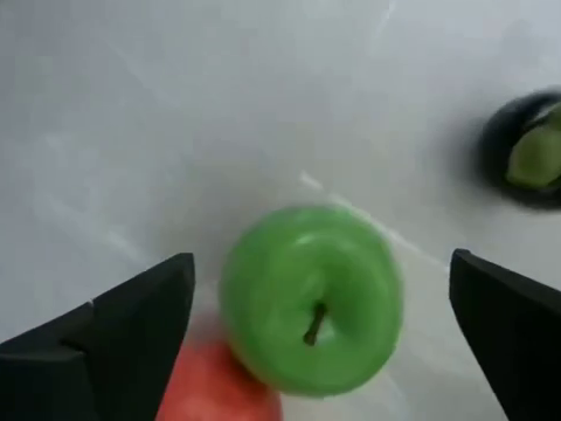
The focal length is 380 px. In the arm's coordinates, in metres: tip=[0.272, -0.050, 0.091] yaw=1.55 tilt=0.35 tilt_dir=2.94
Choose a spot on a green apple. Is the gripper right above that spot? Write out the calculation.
Green apple: pixel (311, 297)
Where the gripper would land: (316, 255)
Gap right in the picture ≈ -0.003 m
Gap up in the picture ≈ -0.016 m
Picture right, in the arm's axes = (cos(yaw), sin(yaw)) = (cos(1.55), sin(1.55)) = (0.021, 1.000)
Picture up, in the arm's axes = (-sin(yaw), cos(yaw)) = (-1.000, 0.021)
Move = gap right × picture right + gap up × picture up = -0.003 × (0.021, 1.000) + (-0.016) × (-1.000, 0.021) = (0.016, -0.003) m
New position = tip + move = (0.272, -0.050) + (0.016, -0.003) = (0.288, -0.053) m
Length of the move = √(0.016² + (-0.003)²) = 0.016 m
Lined up (within 0.02 m)? 0.016 < 0.02, so yes
